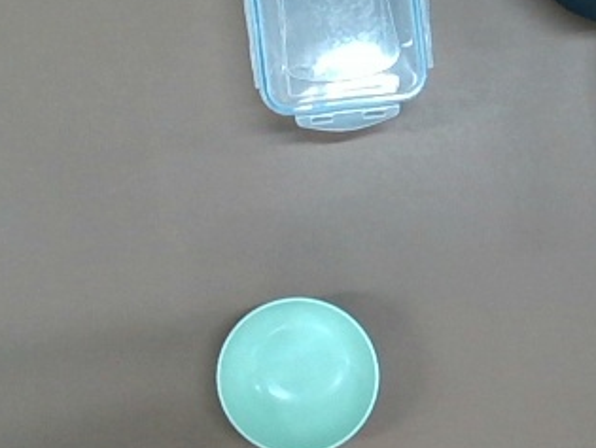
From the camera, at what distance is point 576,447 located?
2.083 ft

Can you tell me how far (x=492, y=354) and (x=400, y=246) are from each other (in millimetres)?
127

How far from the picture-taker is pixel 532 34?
0.629 metres

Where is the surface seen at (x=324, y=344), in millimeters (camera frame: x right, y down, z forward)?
(24, 107, 642)

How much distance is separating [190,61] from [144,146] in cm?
8.3

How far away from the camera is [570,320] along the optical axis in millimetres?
633

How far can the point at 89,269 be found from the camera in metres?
0.656

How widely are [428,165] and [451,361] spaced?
0.176 meters

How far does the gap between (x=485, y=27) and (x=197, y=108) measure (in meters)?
0.258

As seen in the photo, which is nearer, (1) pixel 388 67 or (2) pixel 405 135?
(1) pixel 388 67

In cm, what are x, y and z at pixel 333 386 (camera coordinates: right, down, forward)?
(3.2, 14.3, 63.8)

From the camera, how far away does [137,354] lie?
656 mm

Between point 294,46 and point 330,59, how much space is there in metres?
0.030

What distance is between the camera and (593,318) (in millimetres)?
632

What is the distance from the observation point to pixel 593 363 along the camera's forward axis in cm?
63.3

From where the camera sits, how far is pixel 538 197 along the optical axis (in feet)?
2.075

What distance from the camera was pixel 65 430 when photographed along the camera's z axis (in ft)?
2.165

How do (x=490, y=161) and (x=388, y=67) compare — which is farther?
(x=490, y=161)

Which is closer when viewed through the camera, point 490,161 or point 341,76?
point 341,76

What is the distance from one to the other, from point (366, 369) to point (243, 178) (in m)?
0.198

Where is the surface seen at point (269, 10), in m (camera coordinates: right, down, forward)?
(-0.021, -0.166, 0.582)
